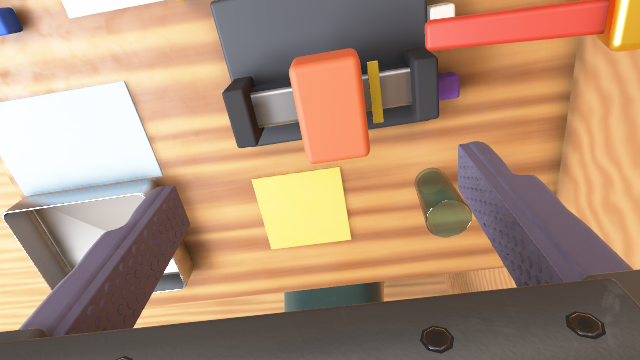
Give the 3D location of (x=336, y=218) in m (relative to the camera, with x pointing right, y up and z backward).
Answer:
(0.025, -0.059, -0.581)

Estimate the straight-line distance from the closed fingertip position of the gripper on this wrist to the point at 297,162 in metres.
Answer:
0.39

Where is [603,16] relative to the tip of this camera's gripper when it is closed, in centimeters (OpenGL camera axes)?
(21.9, 12.8, -13.9)

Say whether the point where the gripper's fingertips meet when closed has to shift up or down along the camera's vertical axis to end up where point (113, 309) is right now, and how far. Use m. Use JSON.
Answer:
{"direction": "down", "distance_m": 0.034}

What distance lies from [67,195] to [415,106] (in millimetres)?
498

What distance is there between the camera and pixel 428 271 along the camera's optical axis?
2.069 feet

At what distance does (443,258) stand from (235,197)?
0.34 metres

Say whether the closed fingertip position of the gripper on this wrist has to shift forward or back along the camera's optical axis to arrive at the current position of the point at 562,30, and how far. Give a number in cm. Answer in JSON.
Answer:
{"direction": "forward", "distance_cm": 15.2}

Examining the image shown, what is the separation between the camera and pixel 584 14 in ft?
0.97

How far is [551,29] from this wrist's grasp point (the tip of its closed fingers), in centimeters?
27.3

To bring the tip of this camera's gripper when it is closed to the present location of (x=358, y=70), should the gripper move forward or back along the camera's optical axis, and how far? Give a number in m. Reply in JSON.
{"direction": "forward", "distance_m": 0.213}

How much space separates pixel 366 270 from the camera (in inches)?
24.90

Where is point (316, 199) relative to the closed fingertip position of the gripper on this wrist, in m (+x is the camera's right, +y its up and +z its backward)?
(-0.003, -0.026, -0.413)

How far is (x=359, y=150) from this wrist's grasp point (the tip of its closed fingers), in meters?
0.26

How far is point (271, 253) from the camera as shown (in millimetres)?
620

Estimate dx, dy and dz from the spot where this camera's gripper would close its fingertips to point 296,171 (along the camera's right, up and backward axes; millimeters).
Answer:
(-32, 15, -395)

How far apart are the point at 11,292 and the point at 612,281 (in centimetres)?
227.6

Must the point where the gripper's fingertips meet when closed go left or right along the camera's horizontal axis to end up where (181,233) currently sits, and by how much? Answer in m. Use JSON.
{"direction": "left", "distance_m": 0.054}

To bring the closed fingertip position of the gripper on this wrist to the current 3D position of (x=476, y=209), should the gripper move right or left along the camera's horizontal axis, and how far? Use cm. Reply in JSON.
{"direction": "right", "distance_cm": 5.5}

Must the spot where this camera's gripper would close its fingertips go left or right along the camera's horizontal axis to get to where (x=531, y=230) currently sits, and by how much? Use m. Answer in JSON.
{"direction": "right", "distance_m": 0.053}
